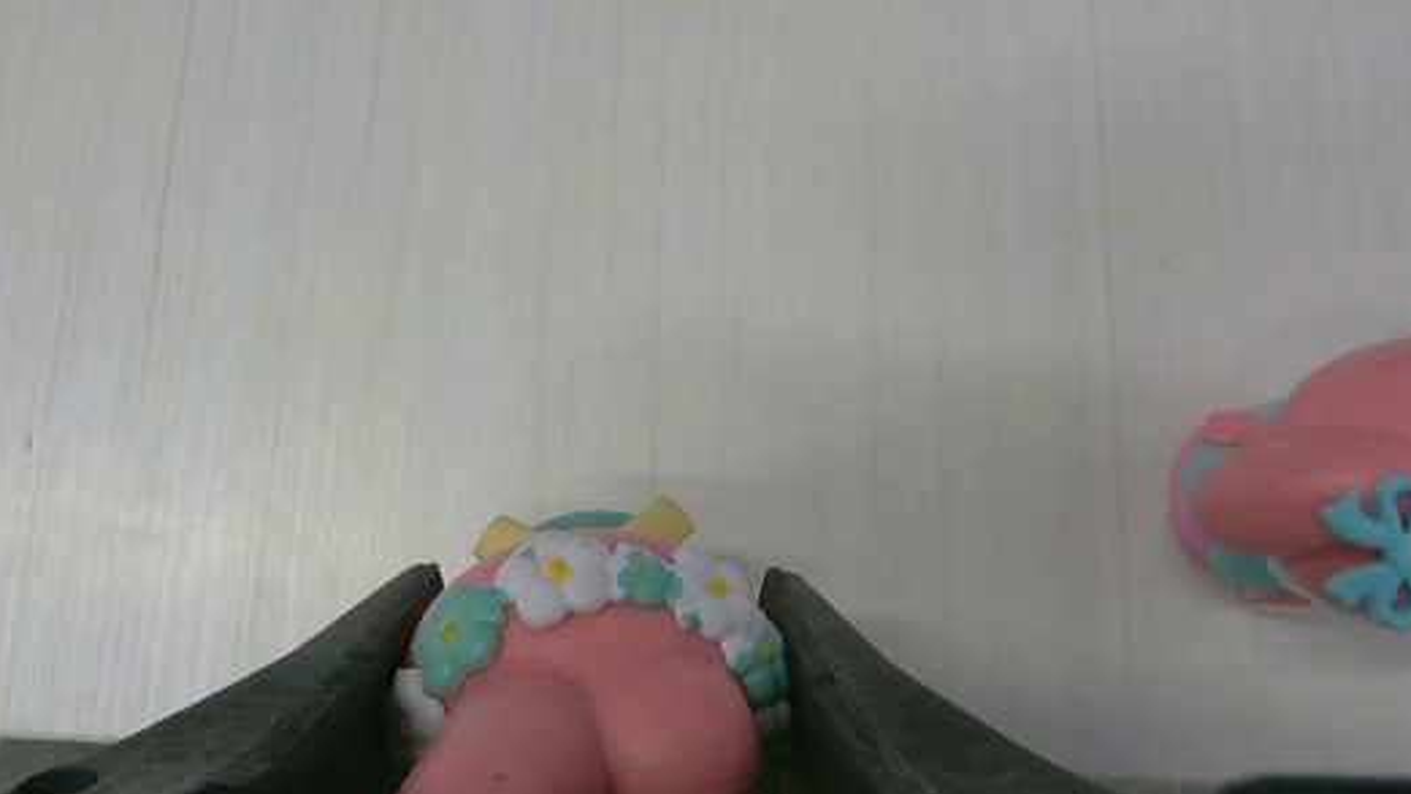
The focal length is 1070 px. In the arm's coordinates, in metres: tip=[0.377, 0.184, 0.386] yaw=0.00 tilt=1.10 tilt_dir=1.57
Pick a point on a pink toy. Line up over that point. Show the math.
Pink toy: at (1336, 497)
Going straight down, the gripper lands at: (600, 595)
Error right in the picture: about 0.091 m
Error up in the picture: about 0.010 m
Picture right, in the arm's axes = (cos(yaw), sin(yaw)) = (cos(0.00), sin(0.00)) = (1.000, 0.000)
Picture up, in the arm's axes = (-sin(yaw), cos(yaw)) = (0.000, 1.000)
Move = error right * picture right + error up * picture up = 0.091 * (1.000, 0.000) + 0.010 * (0.000, 1.000) = (0.091, 0.010) m
Goal = tip + move = (0.377, 0.184) + (0.091, 0.010) = (0.468, 0.194) m
Length of the move = sqrt(0.091^2 + 0.010^2) = 0.092 m
Lined up already (within 0.02 m)? 0.092 >= 0.02, so no
